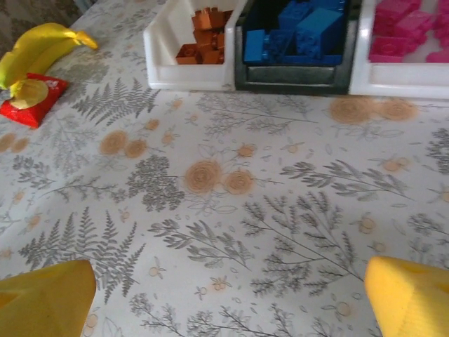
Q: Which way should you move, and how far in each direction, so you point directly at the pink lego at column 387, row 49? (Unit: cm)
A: 17.1 cm right, 6.4 cm up
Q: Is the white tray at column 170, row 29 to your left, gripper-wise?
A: yes
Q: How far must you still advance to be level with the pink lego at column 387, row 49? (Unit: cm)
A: 24.3 cm
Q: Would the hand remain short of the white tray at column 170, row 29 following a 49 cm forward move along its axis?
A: no
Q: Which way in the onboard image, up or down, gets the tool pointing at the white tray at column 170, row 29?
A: up
